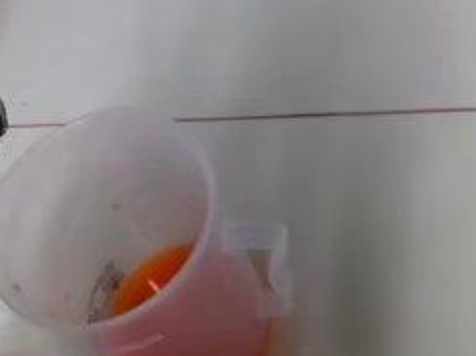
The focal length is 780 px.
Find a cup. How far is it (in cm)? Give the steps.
Location: (115, 191)
Opposite edges: (15, 165), (268, 335)
Apparent size = sqrt((268 - 15)**2 + (335 - 165)**2) = 305 px
Actual size ~ 10.6 cm
Distance from the camera = focal length * actual size / apparent size = 780 * 10.6 / 305 = 27.1 cm
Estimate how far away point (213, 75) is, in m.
0.367
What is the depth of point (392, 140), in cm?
31.2
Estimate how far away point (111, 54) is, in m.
0.400
